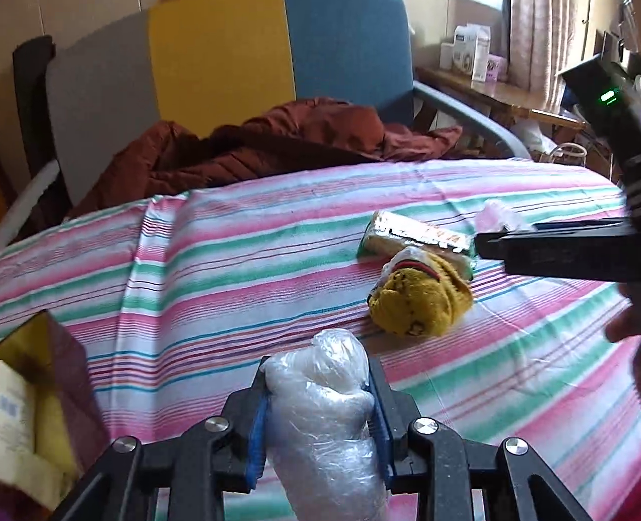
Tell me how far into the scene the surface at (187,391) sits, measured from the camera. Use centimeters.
18.2

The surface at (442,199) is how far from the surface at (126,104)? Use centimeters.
84.1

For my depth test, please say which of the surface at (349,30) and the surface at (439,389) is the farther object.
surface at (349,30)

